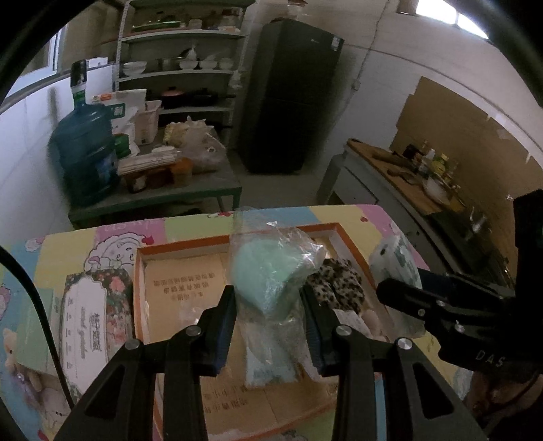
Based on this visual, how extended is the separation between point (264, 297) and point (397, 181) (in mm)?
936

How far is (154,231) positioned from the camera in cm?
27.4

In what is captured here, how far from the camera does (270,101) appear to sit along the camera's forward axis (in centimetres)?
139.6

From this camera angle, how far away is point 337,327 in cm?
7.7

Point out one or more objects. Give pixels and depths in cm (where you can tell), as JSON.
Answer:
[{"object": "dark fridge", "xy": [288, 95], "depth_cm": 138.7}, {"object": "orange-rimmed cardboard box", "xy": [176, 288], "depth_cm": 22.3}, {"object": "counter", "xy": [398, 183], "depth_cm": 77.1}, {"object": "floral tissue box", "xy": [95, 322]}, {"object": "water jug", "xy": [85, 149]}]

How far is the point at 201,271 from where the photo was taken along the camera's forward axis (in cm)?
24.6

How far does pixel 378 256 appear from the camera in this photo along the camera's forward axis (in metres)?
0.126

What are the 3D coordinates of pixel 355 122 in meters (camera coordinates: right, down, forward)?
(0.721, -0.967, 1.466)

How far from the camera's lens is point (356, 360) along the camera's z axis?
5.9 centimetres

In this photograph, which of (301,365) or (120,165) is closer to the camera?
(301,365)

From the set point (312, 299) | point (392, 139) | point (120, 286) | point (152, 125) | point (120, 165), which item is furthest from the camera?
point (392, 139)

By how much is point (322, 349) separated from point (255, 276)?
0.043 meters

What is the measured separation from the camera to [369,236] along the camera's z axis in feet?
1.217

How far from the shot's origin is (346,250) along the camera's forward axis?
307 millimetres

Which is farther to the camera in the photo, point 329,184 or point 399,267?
point 329,184

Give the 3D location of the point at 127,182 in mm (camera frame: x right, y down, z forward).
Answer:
(-582, -223, 685)

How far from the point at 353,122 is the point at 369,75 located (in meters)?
0.475

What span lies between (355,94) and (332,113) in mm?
312
